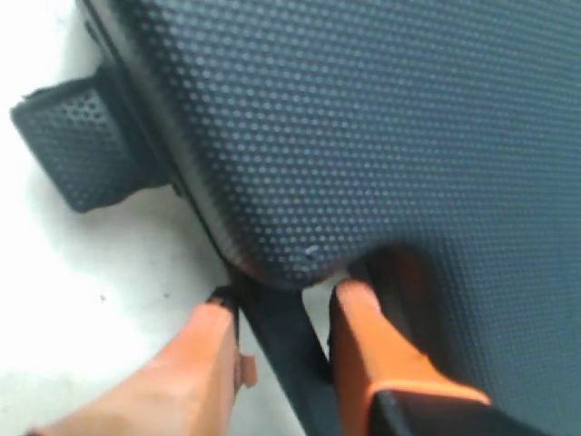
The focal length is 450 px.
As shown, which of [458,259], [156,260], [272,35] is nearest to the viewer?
[272,35]

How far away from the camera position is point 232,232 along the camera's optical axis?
8.2 centimetres

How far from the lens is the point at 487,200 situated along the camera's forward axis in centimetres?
9.8

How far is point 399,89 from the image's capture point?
3.36 inches

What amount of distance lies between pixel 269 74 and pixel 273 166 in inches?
0.61

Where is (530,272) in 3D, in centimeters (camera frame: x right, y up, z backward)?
(5.7, -1.7, -10.6)

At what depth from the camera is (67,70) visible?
0.113m

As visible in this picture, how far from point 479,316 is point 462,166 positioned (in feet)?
0.115

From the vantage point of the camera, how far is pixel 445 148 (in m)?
0.092

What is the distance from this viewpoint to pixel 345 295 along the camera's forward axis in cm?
10.9

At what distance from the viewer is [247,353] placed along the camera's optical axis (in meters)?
0.135

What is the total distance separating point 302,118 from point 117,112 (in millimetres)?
40

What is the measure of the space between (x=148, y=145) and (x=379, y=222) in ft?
0.166

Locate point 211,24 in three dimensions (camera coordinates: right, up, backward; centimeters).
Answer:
(-1.2, 2.8, -7.1)

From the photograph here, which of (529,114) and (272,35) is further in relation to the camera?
(529,114)

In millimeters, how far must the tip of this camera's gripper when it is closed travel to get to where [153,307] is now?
40

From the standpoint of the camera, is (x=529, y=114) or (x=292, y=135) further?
(x=529, y=114)

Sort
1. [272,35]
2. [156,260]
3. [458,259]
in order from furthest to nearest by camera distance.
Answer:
[156,260] → [458,259] → [272,35]

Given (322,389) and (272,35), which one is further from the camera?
(322,389)

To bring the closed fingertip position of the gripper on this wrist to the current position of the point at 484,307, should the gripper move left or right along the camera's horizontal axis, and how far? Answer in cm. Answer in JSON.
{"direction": "right", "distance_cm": 4.5}

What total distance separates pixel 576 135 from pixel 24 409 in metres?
0.158

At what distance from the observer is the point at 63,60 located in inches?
4.41

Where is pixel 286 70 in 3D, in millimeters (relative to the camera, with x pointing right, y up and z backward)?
(0, 22, -77)

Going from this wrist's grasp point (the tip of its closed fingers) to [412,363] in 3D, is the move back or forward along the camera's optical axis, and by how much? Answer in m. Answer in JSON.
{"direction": "back", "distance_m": 0.040}

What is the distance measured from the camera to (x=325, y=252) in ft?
0.281

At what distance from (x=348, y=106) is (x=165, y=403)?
2.25 inches

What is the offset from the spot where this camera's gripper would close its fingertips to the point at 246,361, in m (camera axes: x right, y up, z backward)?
(-0.012, -0.015, -0.010)
